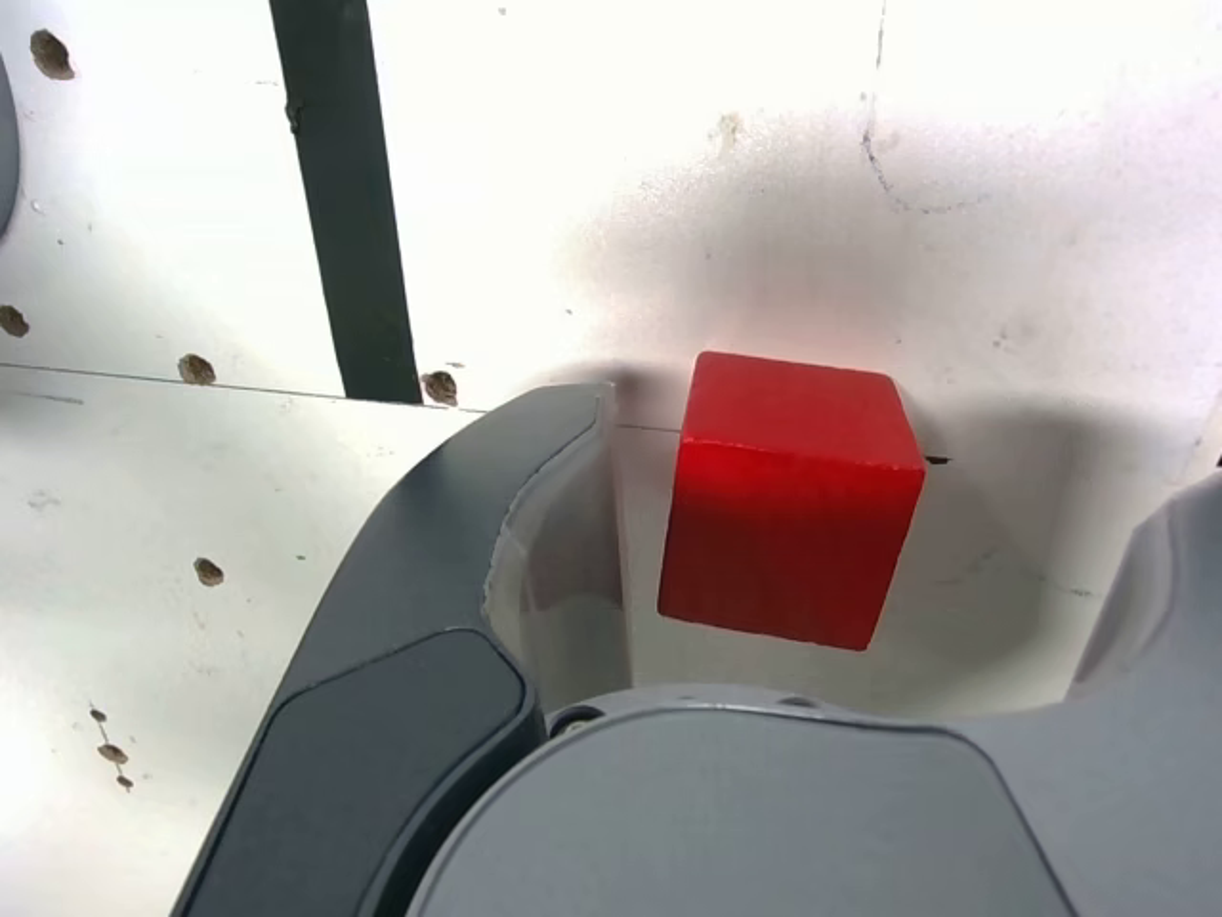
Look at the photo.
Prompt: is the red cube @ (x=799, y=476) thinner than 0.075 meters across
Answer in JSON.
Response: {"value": true}

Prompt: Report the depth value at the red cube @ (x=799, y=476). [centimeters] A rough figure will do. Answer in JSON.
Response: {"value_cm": 12}

